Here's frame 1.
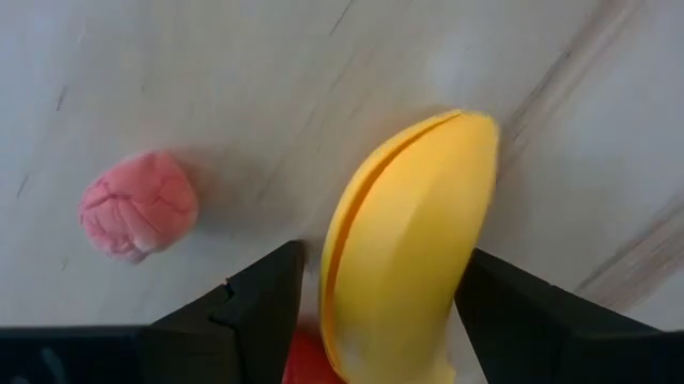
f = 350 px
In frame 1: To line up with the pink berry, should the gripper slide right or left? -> left
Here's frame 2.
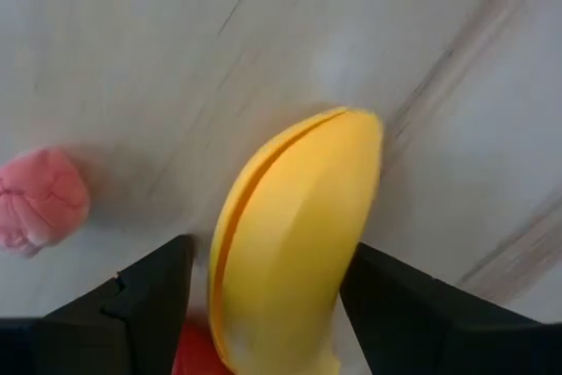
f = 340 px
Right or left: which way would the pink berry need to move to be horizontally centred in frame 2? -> right
